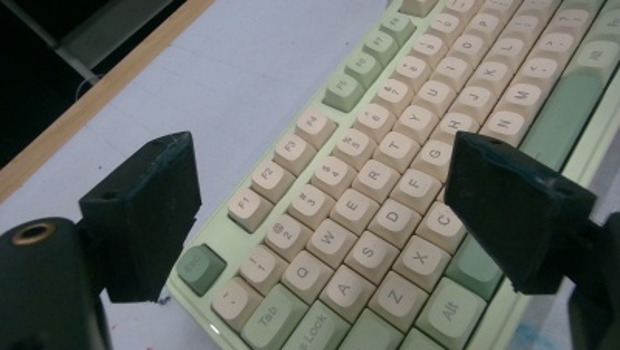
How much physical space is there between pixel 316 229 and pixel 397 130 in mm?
66

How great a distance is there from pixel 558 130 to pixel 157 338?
0.744ft

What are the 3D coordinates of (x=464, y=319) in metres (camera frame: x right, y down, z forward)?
(0.056, 0.052, 0.122)

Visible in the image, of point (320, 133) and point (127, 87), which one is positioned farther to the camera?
point (127, 87)

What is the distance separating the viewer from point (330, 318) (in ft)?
0.440

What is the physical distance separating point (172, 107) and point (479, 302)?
0.904 feet

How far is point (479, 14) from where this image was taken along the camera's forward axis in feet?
0.638

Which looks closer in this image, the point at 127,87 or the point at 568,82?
the point at 568,82

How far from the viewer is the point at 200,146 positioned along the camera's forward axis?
0.259 metres

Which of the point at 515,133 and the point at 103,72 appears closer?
the point at 515,133

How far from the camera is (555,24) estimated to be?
6.96 inches

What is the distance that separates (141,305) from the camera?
200mm

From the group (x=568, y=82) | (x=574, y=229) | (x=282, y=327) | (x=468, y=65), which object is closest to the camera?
(x=574, y=229)

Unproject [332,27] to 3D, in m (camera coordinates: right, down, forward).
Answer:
(0.019, -0.127, 0.287)

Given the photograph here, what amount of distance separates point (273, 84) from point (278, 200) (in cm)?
13.1

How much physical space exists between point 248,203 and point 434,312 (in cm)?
9.5

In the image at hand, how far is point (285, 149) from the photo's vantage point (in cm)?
17.7

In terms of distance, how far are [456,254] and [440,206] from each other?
0.021 m

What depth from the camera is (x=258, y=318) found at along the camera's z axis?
5.57 inches

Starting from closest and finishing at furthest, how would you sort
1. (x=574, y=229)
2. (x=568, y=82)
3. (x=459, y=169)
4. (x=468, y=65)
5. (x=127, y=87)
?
1. (x=574, y=229)
2. (x=459, y=169)
3. (x=568, y=82)
4. (x=468, y=65)
5. (x=127, y=87)

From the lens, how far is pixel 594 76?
15.8cm

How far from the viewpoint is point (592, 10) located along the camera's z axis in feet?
0.578

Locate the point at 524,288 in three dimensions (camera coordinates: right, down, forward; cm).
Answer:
(4.9, 2.6, 7.6)
